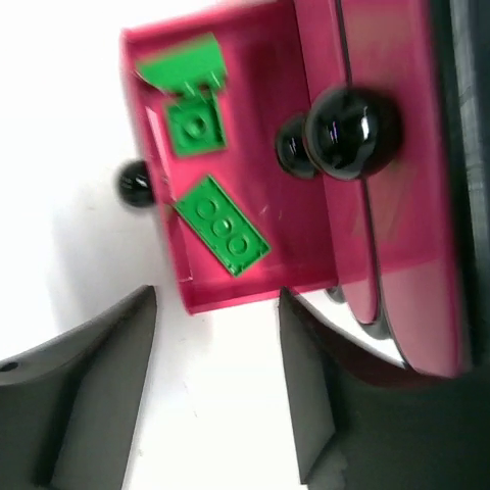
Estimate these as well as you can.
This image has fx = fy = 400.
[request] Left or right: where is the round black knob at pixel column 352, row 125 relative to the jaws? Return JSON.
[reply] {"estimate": "right"}
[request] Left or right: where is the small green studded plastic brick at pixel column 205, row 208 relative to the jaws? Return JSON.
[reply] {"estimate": "left"}
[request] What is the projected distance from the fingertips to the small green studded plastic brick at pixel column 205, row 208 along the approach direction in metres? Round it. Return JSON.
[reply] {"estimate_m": 0.11}
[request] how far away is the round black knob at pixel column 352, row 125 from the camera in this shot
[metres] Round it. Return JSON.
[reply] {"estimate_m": 0.12}
